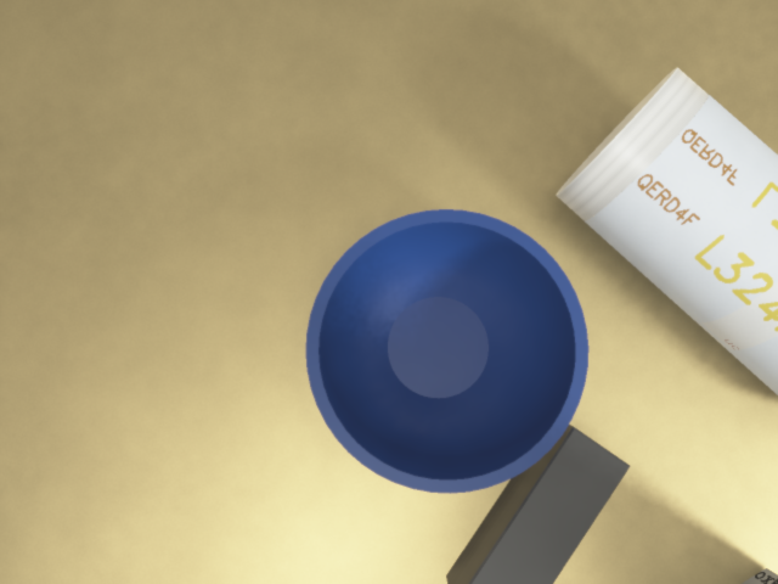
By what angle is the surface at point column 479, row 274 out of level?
45 deg
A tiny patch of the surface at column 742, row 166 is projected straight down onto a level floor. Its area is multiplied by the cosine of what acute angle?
14 deg
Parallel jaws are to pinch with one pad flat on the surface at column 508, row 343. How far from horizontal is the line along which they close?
52 deg
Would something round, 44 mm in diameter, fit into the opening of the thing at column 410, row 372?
yes
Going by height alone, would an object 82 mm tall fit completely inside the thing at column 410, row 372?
no
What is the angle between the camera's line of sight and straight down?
4 deg
